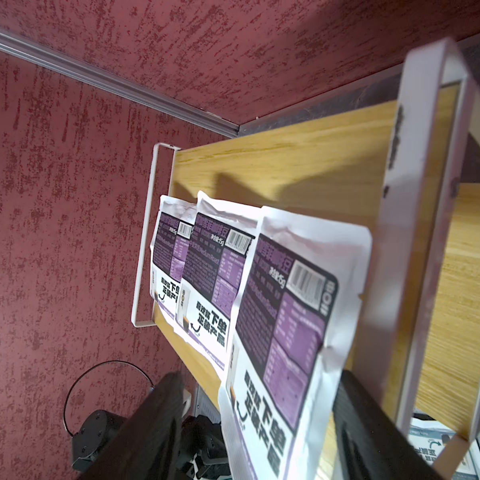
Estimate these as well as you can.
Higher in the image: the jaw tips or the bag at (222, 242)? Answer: The bag at (222, 242).
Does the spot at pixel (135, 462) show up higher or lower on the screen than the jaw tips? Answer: Lower.
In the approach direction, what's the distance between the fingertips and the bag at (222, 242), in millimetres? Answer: 111 millimetres.
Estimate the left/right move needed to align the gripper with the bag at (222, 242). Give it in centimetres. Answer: 2.4 centimetres left.
